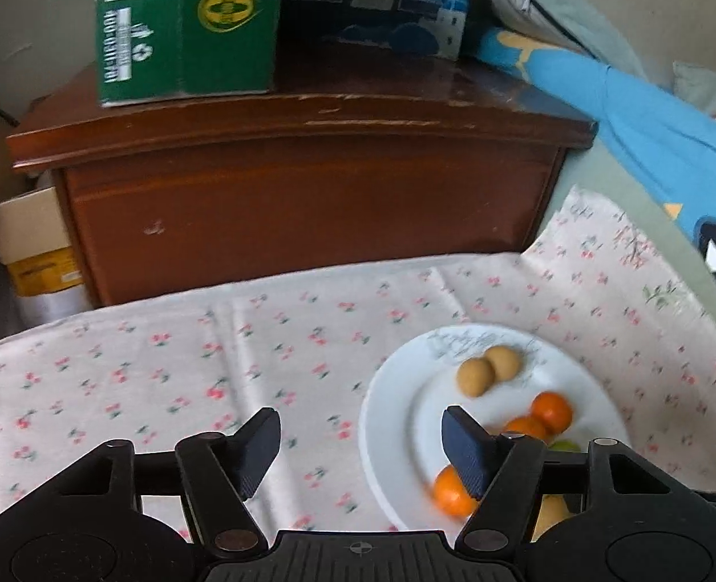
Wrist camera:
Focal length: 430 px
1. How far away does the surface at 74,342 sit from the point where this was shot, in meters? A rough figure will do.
0.29 meters.
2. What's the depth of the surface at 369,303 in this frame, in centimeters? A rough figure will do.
36 centimeters.
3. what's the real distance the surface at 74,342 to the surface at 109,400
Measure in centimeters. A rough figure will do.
7 centimeters.
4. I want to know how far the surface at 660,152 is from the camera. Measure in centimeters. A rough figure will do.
29 centimeters.
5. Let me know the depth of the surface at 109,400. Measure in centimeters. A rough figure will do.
26 centimeters.
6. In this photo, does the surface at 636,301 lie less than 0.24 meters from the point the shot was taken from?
No.
